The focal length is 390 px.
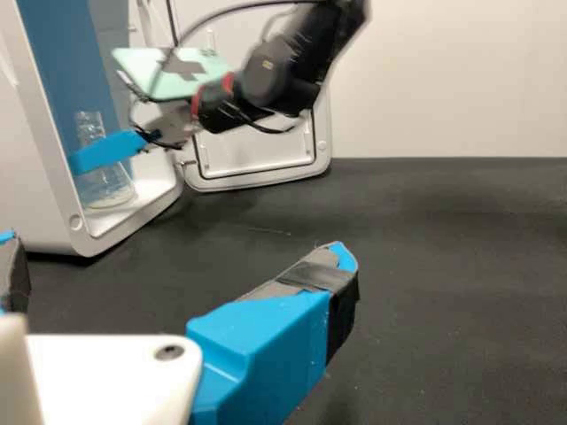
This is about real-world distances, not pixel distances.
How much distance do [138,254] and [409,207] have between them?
1.237 ft

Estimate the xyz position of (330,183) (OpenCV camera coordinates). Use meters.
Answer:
(0.086, -0.054, 0.697)

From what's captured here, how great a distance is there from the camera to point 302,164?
2.361 ft

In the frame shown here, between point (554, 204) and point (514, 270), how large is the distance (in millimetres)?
195

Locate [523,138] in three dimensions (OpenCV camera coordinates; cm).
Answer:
(44.0, -13.7, 73.2)

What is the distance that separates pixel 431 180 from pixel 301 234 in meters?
0.278

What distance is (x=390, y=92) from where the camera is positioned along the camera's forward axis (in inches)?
30.05

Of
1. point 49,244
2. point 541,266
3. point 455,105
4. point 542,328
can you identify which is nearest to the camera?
point 542,328

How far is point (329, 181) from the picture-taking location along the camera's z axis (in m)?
0.708

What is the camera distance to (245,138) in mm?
699

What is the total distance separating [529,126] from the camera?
722mm

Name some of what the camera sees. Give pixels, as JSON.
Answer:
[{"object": "flask", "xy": [102, 169]}]

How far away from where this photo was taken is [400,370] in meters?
0.297

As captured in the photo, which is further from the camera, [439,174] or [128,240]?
[439,174]

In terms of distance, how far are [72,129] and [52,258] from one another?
7.63 inches

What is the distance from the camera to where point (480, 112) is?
73.4 cm

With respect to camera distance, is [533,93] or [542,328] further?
[533,93]

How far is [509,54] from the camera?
2.261 feet
